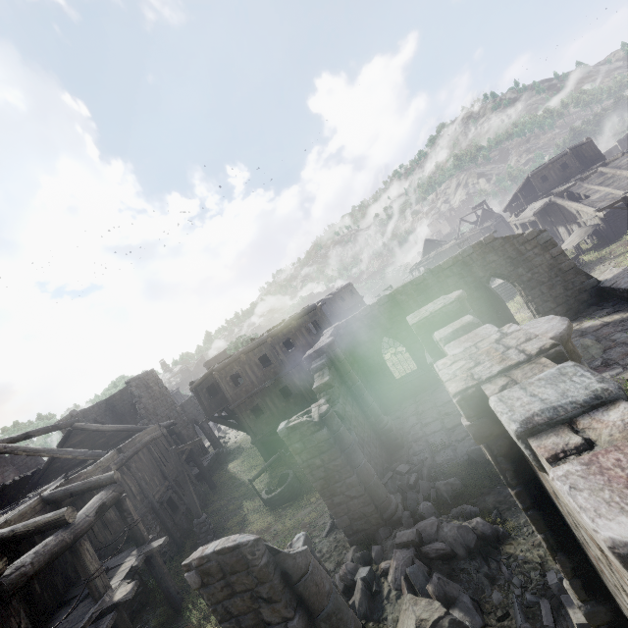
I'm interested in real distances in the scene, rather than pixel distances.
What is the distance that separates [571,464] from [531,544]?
7272 millimetres

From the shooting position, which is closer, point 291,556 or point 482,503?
point 291,556

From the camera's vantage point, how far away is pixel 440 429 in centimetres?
1420

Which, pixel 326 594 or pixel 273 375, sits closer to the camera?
pixel 326 594

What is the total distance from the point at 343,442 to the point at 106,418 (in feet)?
98.1

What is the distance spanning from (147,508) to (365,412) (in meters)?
11.5

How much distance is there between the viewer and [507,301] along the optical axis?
29750mm

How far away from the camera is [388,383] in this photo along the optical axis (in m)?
19.1

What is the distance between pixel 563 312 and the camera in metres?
16.7

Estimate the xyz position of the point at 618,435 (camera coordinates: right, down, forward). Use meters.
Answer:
(2.05, 0.82, 2.12)

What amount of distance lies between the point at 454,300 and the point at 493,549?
19.3 ft

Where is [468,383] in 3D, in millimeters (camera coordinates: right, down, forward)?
(1862, 833, 3783)

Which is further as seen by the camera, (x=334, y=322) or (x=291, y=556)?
(x=334, y=322)

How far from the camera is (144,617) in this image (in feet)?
37.0

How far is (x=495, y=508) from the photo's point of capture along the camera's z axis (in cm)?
859

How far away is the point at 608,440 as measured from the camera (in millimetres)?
2125

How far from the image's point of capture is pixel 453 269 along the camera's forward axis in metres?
17.4

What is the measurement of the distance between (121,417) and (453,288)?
107 feet

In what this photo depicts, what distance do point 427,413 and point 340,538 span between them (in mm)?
7694

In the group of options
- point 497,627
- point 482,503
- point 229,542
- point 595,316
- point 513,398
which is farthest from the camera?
point 595,316

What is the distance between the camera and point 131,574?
9.66m

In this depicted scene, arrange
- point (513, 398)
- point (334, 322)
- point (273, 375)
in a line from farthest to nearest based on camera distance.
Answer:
point (334, 322), point (273, 375), point (513, 398)

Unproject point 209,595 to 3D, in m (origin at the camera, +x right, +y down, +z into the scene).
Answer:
(-1.66, 4.46, 4.98)
